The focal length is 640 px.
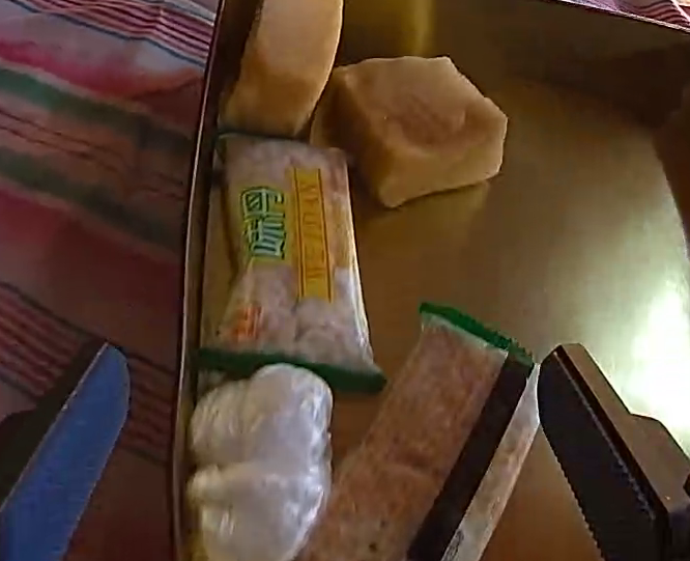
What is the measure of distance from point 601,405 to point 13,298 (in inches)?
7.83

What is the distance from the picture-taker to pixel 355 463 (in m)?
0.18

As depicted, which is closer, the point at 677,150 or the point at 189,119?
the point at 189,119

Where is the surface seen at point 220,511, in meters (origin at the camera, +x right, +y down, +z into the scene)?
(-0.031, 0.060, 0.155)

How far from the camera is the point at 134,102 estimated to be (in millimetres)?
270

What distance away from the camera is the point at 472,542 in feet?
0.57

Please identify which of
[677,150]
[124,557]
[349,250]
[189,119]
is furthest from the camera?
[677,150]

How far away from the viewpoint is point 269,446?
6.60 inches

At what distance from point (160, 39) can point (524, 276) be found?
208 millimetres

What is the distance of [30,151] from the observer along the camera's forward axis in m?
0.25

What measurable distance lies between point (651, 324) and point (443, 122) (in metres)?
0.13

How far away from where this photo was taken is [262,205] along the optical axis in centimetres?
21.9

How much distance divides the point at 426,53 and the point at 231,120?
0.382 feet

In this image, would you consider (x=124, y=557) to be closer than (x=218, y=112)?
Yes

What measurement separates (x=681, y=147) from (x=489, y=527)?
0.25m

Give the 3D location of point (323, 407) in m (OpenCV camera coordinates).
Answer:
(-0.006, 0.037, 0.183)

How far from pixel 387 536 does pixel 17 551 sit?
0.12 m

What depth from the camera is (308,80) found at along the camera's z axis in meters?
0.22

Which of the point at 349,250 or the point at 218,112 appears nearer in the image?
the point at 349,250

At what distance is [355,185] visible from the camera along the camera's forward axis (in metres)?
0.27

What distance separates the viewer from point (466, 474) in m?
0.18

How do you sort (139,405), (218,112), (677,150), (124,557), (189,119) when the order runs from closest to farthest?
(124,557) < (139,405) < (218,112) < (189,119) < (677,150)

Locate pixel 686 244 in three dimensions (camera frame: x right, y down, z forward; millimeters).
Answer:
(169, -12, 284)
